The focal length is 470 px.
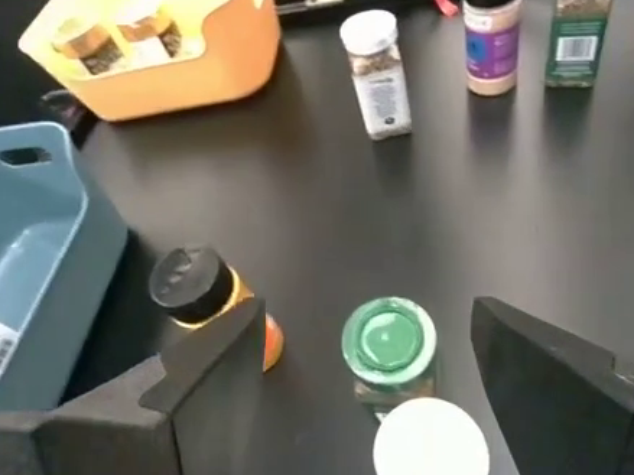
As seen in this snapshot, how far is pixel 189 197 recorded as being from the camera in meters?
0.482

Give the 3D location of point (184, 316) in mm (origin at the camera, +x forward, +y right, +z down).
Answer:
(271, -76, 46)

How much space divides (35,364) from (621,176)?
467 millimetres

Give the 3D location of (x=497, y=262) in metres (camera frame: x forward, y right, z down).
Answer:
(0.345, 0.135, 0.018)

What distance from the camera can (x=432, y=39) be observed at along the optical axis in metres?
0.525

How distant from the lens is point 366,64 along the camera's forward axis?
0.387 m

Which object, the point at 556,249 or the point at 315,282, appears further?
the point at 315,282

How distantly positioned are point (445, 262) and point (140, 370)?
313 mm

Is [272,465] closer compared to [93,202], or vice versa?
[272,465]

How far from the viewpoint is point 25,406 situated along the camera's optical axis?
0.338m

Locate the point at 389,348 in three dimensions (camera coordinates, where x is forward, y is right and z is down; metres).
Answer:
(0.216, 0.033, 0.051)

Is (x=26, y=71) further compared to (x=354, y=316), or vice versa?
(x=26, y=71)

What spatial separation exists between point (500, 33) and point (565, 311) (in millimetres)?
240

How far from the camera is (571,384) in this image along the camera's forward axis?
0.069 metres

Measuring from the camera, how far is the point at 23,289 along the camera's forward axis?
465 millimetres

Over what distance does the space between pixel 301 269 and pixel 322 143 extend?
5.82 inches

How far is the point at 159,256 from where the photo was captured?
1.462 feet

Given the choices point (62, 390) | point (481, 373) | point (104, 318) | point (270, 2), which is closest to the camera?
point (481, 373)

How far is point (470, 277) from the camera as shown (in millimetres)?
344

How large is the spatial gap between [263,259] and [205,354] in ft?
1.100

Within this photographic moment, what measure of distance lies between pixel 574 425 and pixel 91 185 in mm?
413

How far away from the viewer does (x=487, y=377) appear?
0.097 metres

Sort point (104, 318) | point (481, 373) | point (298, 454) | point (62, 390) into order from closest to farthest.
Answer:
point (481, 373) < point (298, 454) < point (62, 390) < point (104, 318)
